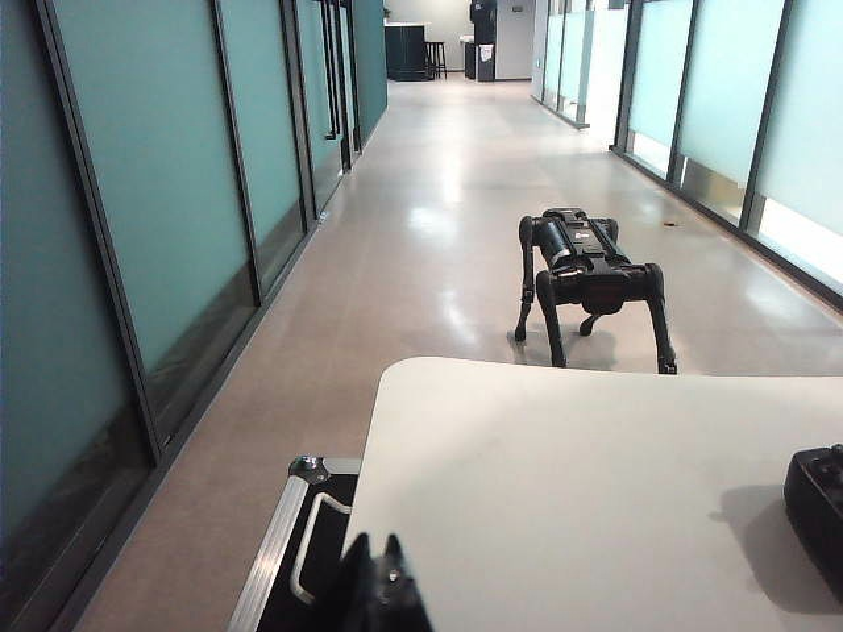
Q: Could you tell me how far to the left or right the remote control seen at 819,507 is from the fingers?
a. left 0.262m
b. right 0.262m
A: b. right 0.262m
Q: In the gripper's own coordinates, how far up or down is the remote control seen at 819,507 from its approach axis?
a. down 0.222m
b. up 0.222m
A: a. down 0.222m
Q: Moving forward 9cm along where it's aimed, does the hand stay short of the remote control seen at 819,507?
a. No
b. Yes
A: b. Yes
